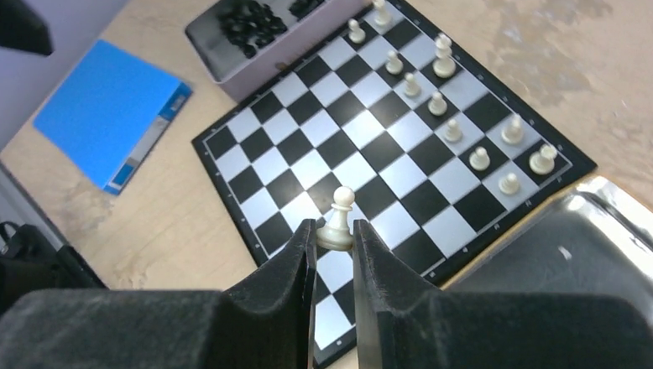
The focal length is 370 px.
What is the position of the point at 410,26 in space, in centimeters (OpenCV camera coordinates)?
(8.7, -16.5, 37.8)

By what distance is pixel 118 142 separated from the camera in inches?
17.79

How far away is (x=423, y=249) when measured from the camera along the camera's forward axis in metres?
0.300

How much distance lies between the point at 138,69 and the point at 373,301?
528mm

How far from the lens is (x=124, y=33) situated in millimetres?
550

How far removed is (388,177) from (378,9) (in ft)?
0.587

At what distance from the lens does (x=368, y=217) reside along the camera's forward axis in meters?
0.324

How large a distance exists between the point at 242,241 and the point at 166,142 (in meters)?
0.173

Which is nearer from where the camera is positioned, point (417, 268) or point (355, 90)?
point (417, 268)

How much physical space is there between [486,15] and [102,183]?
1.535 feet

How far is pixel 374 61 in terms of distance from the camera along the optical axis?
37.6 cm

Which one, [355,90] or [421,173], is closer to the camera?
[421,173]

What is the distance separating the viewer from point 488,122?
1.043 feet

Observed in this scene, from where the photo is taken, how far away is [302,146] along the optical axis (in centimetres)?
36.9

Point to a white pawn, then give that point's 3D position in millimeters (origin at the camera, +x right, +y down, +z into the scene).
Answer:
(337, 221), at (5, 15, 142)

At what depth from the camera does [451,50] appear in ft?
1.161

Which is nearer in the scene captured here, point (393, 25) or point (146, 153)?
point (393, 25)

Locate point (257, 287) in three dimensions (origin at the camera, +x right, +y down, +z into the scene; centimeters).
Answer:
(-1.5, 2.2, 8.0)
